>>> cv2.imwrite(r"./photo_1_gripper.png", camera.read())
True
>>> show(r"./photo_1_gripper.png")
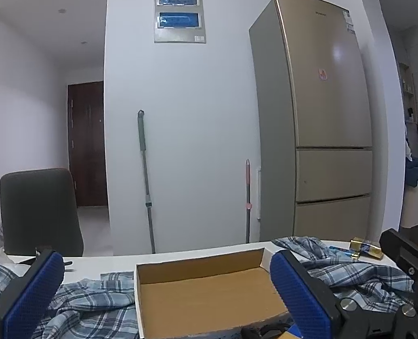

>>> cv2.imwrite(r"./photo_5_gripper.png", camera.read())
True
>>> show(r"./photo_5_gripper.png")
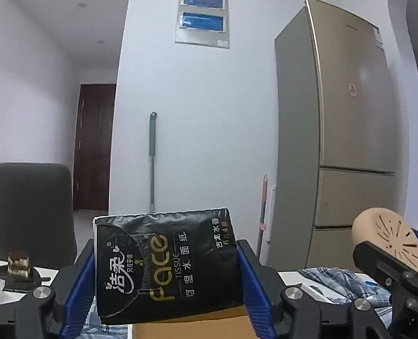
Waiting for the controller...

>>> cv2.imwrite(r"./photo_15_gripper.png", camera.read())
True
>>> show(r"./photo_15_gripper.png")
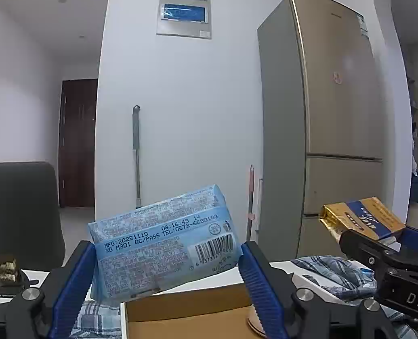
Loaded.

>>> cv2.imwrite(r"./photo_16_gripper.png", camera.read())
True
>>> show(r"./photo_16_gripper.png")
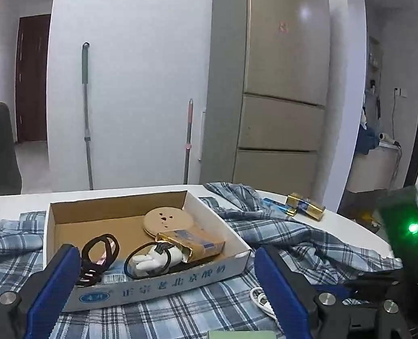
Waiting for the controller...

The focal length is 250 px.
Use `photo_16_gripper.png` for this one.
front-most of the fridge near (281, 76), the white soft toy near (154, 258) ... The white soft toy
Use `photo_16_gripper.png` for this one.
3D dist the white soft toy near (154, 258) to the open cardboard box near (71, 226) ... 0.2 metres
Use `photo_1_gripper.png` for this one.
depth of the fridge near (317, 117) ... 1.1 metres
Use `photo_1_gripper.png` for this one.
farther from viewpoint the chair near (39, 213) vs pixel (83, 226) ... Pixel (83, 226)
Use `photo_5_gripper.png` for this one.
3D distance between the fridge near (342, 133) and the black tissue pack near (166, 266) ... 1.1 metres
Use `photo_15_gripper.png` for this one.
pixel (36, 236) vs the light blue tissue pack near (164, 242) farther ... Pixel (36, 236)
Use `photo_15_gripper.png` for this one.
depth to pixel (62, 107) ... 3.4 metres
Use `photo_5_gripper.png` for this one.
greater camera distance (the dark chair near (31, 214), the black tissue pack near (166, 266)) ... The dark chair
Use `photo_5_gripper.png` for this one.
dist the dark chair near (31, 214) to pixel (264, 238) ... 1.2 metres
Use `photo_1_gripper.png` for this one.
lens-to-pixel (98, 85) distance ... 3.7 metres
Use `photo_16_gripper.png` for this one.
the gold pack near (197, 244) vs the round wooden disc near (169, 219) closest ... The gold pack
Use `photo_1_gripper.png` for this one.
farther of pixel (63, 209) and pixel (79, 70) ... Pixel (79, 70)
